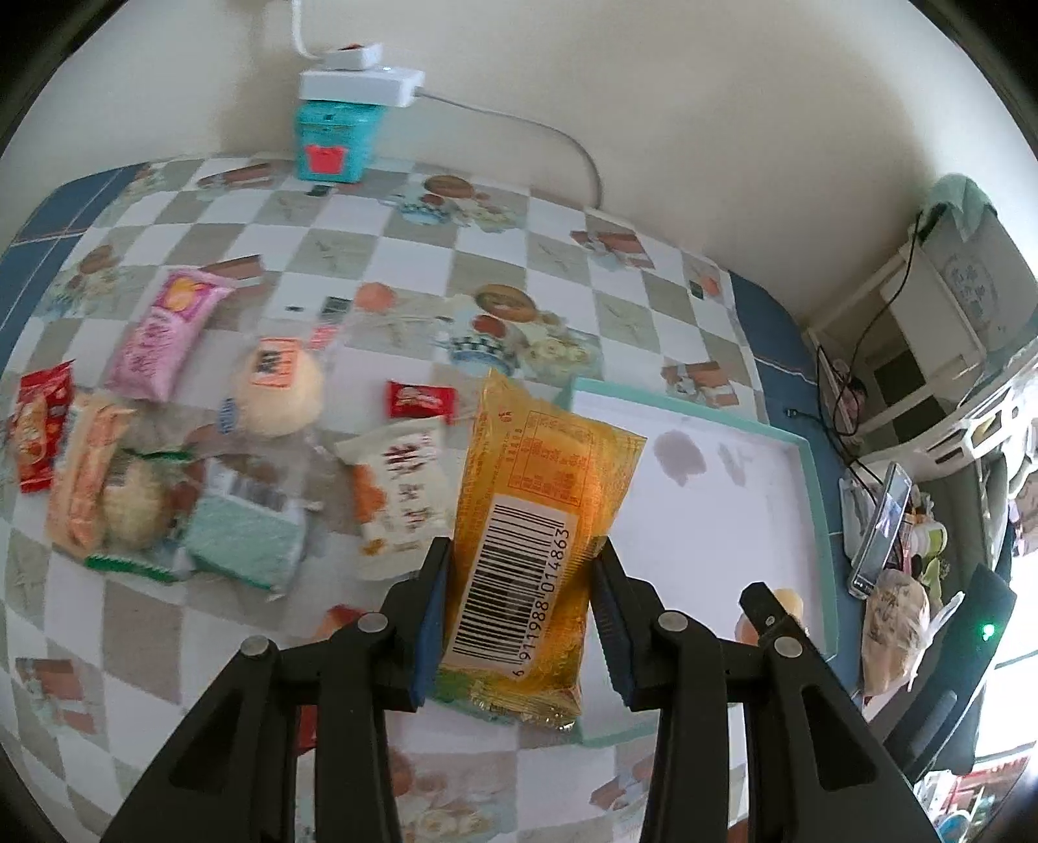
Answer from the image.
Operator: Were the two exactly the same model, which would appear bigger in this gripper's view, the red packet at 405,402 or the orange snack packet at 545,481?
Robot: the orange snack packet
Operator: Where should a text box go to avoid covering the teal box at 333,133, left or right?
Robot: right
